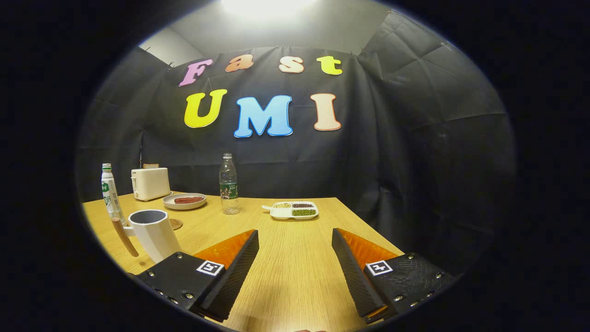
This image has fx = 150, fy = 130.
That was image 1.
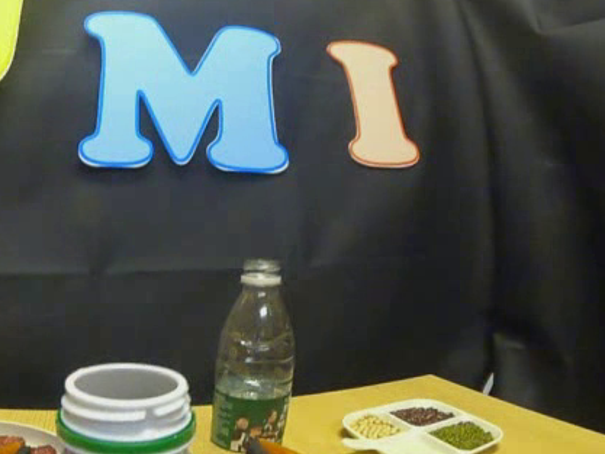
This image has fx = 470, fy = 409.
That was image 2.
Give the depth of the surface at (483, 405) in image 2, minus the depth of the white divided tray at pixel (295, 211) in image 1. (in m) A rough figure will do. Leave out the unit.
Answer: 0.12
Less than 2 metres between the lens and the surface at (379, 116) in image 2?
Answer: Yep
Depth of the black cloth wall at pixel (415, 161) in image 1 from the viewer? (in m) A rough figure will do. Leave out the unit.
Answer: 0.54
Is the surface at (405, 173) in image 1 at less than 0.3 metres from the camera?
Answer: Nope
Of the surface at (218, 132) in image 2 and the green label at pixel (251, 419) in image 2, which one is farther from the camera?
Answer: surface at (218, 132) in image 2
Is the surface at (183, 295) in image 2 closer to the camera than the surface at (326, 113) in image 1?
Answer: Yep
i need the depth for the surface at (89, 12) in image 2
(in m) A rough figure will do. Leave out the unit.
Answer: 0.64
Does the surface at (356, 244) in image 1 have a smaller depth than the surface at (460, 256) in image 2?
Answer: Yep
